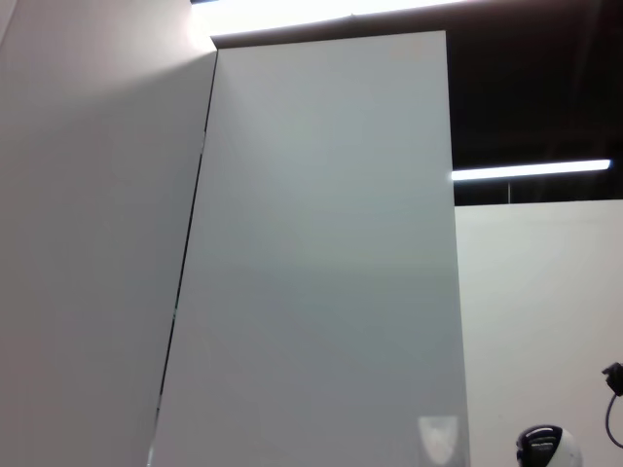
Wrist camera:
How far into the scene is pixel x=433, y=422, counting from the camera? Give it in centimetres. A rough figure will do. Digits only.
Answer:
72
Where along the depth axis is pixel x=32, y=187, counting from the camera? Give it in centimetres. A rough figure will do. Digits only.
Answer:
59
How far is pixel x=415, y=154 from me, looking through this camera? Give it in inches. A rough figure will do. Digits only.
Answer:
35
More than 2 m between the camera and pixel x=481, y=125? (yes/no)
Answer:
yes
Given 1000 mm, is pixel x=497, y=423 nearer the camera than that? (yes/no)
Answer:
no
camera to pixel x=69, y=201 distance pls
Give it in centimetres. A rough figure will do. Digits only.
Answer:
64
